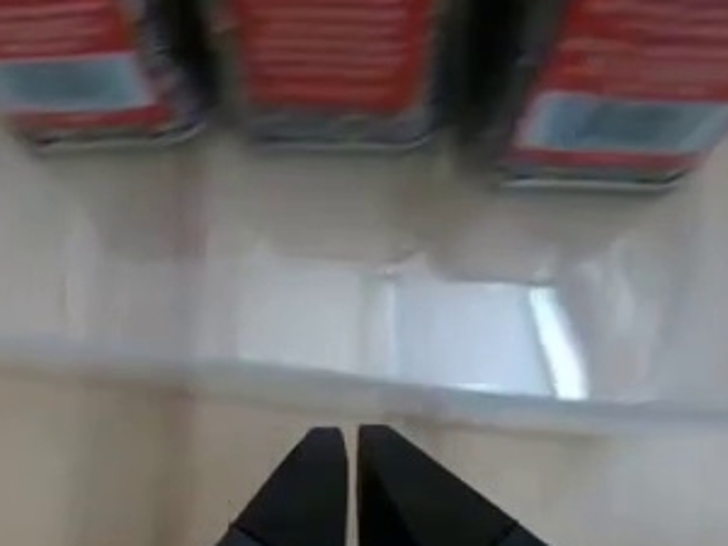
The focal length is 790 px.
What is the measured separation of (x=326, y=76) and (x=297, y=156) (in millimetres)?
29

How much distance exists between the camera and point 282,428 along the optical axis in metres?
0.151

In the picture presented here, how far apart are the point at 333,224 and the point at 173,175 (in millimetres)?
36

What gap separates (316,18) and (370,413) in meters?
0.073

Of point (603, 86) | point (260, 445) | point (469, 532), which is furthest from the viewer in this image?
point (260, 445)

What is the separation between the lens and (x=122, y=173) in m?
0.168

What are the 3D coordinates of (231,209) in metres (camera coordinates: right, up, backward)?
(-0.028, 0.013, -0.165)

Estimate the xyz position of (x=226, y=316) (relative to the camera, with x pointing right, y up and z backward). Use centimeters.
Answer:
(-2.8, -0.9, -15.8)

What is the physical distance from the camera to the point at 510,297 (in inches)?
6.28

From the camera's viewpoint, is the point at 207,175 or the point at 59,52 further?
the point at 207,175

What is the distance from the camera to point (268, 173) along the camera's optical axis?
0.167 meters

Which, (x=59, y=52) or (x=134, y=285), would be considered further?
(x=134, y=285)

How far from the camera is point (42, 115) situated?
0.493 feet

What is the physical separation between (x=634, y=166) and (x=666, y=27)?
4.4cm

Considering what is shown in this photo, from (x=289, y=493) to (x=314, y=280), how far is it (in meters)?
0.083

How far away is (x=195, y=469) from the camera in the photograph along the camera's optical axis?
149 millimetres

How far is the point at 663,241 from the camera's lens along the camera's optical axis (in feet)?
0.535

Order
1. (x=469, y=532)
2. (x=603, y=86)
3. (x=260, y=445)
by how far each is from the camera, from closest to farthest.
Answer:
(x=469, y=532) → (x=603, y=86) → (x=260, y=445)

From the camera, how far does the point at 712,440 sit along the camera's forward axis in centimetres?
15.1

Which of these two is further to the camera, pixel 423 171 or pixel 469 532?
pixel 423 171

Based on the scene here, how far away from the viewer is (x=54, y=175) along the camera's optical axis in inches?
6.60

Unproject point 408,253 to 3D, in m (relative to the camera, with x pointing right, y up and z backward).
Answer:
(0.009, 0.004, -0.162)
